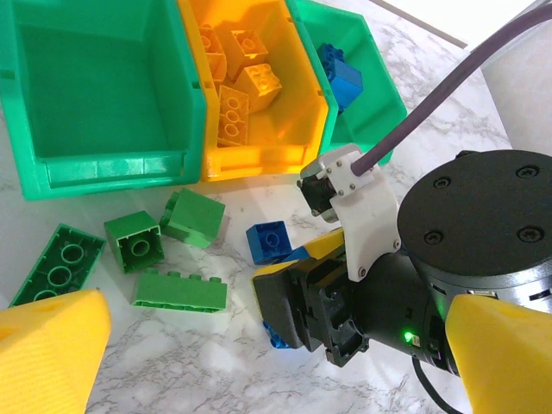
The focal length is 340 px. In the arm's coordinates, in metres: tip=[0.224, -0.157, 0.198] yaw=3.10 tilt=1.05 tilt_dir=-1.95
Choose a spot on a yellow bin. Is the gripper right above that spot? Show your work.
Yellow bin: pixel (259, 164)
Going straight down, the gripper lands at: (148, 340)
Offset right in the image ≈ 0.064 m
Offset up in the image ≈ 0.150 m
Image right, in the arm's axes = (cos(yaw), sin(yaw)) = (cos(3.10), sin(3.10)) = (-0.999, 0.042)
Image up, in the arm's axes = (-sin(yaw), cos(yaw)) = (-0.042, -0.999)
Move = offset right × image right + offset up × image up = 0.064 × (-0.999, 0.042) + 0.150 × (-0.042, -0.999) = (-0.070, -0.147) m
Target = tip + move = (0.224, -0.157) + (-0.070, -0.147) = (0.154, -0.304) m
Length of the move = √((-0.070)² + (-0.147)²) = 0.163 m
Lined up (within 0.02 m)? 0.163 ≥ 0.02, so no
